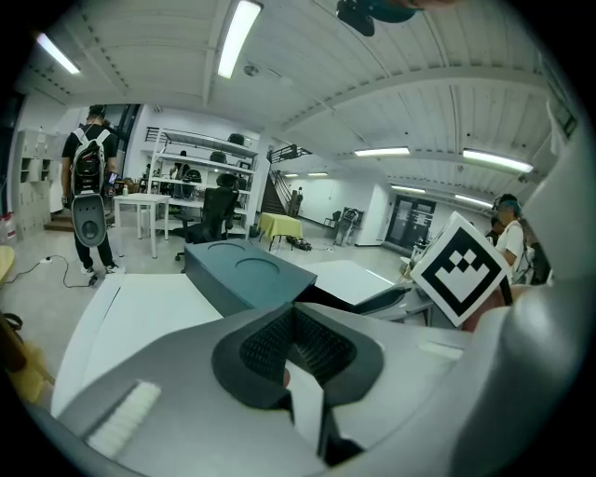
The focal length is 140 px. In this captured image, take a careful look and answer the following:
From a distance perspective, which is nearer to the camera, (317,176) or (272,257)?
(272,257)

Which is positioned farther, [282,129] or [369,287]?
[282,129]

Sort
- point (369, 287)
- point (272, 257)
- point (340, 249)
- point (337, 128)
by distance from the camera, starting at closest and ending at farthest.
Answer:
point (272, 257), point (369, 287), point (337, 128), point (340, 249)

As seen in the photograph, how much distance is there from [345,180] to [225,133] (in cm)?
605.9

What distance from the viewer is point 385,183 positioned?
15.520 feet

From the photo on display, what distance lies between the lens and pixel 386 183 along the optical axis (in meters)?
4.811

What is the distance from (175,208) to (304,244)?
10.030 feet

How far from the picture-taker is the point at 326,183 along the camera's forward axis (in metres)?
5.704

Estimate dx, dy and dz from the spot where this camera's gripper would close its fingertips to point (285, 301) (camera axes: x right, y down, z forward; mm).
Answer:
(-20, 32, 65)

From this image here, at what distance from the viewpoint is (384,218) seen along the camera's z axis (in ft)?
17.977

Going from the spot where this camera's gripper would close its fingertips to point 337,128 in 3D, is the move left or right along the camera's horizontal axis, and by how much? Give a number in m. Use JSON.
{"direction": "right", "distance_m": 0.953}

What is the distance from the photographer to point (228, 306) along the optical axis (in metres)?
0.182

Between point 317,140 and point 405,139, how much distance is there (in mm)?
2247

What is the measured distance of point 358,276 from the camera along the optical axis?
1.564 ft

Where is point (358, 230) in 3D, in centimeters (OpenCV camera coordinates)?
(231.1, -20.5, 477.1)

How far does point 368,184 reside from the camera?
4.514 meters

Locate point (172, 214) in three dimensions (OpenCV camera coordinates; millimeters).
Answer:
(-2628, -466, 2458)

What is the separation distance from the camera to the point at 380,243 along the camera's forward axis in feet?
19.860

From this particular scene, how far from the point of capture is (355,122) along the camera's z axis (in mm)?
2217

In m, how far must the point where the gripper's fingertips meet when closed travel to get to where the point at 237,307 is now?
0.115

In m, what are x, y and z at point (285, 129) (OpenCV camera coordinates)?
(-0.217, -2.578, 2.888)

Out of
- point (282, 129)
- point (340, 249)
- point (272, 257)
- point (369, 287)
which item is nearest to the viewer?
point (272, 257)

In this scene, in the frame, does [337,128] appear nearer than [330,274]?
No

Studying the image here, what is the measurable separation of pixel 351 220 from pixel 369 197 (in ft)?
3.621

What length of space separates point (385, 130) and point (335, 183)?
129.77 inches

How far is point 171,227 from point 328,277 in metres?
2.810

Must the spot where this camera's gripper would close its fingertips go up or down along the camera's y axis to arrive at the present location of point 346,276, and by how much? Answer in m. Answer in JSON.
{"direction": "down", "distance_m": 0.087}
